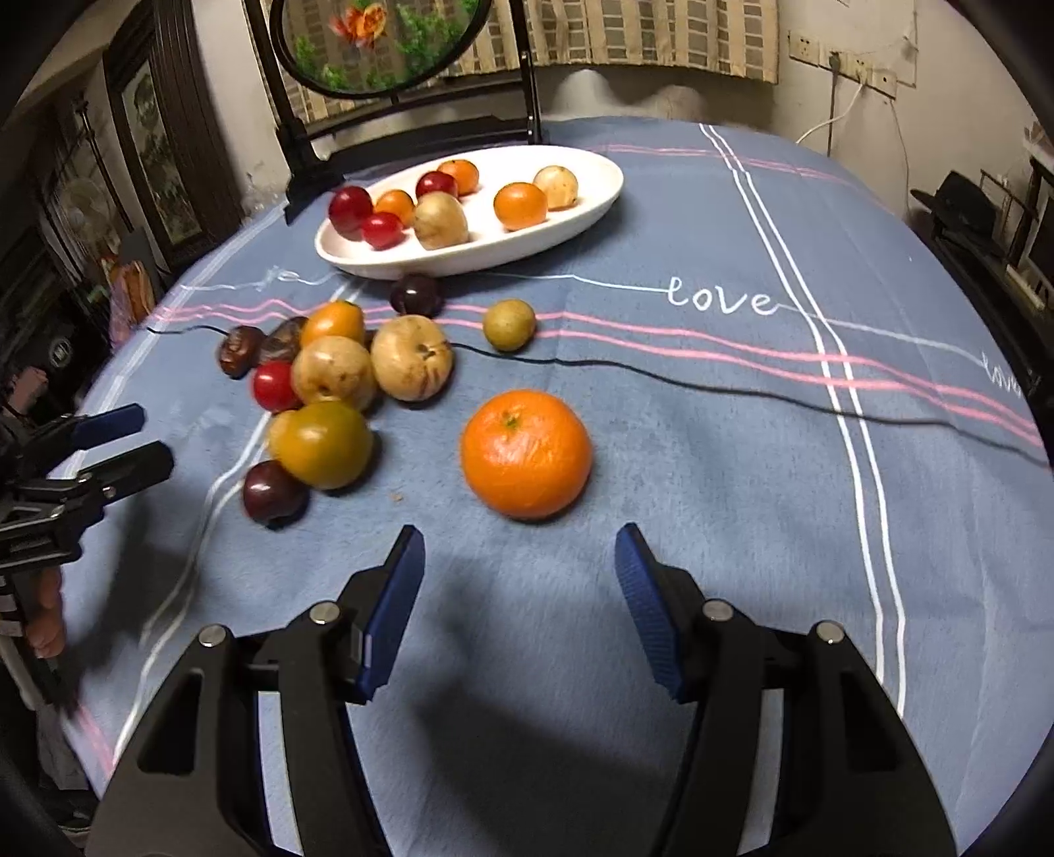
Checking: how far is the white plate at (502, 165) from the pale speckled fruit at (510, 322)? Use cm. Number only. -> 27.1
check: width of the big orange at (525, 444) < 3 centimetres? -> no
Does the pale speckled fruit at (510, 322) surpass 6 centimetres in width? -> no
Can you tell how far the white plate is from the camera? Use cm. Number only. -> 35.3
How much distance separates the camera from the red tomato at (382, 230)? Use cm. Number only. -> 28.0
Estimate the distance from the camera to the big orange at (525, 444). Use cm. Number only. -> 13.0
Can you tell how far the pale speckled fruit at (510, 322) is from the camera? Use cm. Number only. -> 19.5
